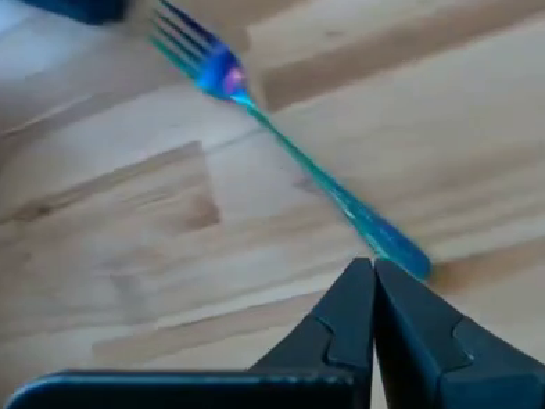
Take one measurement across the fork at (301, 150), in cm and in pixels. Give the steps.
Actual span: about 19.2 cm
Edge pixels: (154, 13), (430, 270)
Apparent span = sqrt((430 - 154)^2 + (270 - 13)^2) = 377 px
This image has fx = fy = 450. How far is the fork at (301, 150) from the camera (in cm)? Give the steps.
Depth = focal length * actual span / apparent span = 450 * 19.2 / 377 = 22.9 cm
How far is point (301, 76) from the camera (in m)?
0.215
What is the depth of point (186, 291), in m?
0.240
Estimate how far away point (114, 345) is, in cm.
25.4
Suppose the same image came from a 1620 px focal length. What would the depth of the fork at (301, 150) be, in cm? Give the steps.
Depth = focal length * actual span / apparent span = 1620 * 19.2 / 377 = 82.5 cm
